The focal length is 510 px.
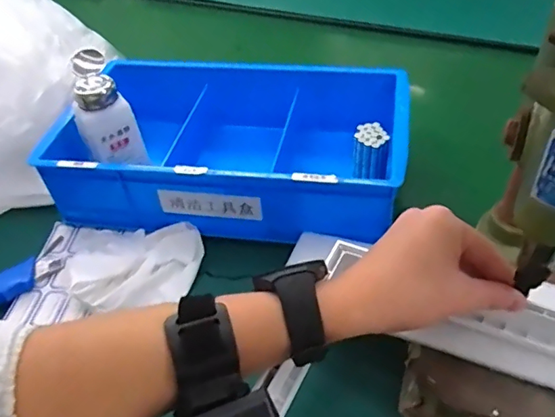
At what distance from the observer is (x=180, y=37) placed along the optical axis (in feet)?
3.352

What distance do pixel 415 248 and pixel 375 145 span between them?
0.197 m

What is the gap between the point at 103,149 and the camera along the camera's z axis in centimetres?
50.7

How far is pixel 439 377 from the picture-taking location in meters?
0.364

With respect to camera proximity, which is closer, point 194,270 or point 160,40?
point 194,270

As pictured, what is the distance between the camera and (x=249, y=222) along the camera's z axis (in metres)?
0.488

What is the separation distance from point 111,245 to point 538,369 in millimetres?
377

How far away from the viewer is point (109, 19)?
101.4 cm

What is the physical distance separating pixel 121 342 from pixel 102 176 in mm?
242

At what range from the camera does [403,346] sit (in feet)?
1.311

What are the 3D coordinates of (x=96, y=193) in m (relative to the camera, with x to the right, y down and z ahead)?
(-0.179, -0.014, 0.507)

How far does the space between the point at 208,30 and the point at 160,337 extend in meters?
0.864

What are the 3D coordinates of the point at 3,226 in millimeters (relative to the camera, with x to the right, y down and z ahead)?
(-307, 20, 574)

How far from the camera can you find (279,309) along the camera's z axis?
0.979 feet

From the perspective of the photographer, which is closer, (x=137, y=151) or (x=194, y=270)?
(x=194, y=270)

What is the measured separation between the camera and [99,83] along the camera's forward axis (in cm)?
49.0

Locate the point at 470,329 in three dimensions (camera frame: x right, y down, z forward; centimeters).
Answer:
(13.7, 8.6, 36.4)

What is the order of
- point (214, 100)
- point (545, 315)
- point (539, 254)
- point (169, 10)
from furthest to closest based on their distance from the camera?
point (169, 10) → point (214, 100) → point (545, 315) → point (539, 254)

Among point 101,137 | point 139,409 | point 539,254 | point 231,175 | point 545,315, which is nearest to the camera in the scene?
point 139,409

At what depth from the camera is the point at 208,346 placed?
27.8 centimetres

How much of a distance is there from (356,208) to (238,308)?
183 millimetres

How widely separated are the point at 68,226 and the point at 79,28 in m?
0.254

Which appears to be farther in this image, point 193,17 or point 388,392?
point 193,17
